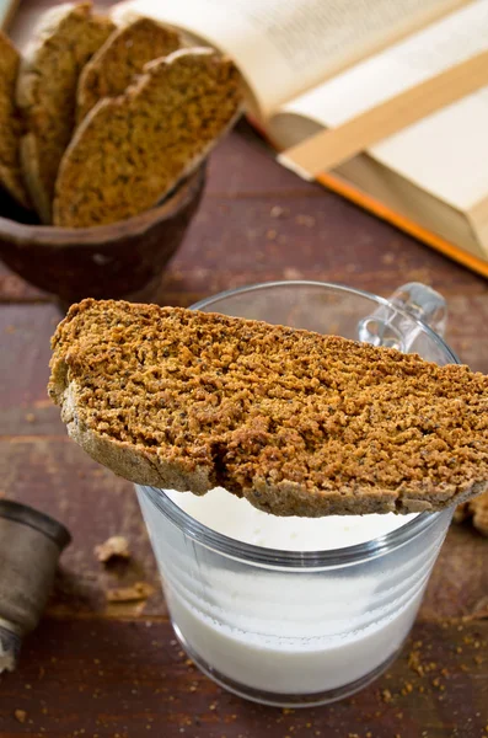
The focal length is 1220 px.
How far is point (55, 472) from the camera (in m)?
0.401
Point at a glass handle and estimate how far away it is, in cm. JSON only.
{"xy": [398, 322], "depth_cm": 34.8}
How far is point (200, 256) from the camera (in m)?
0.471
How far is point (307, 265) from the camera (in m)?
0.463
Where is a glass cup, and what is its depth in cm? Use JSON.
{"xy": [303, 592], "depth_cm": 30.6}
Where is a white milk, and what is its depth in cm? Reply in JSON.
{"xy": [287, 603], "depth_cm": 30.9}
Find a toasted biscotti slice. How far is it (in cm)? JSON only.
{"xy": [145, 139], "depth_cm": 40.4}
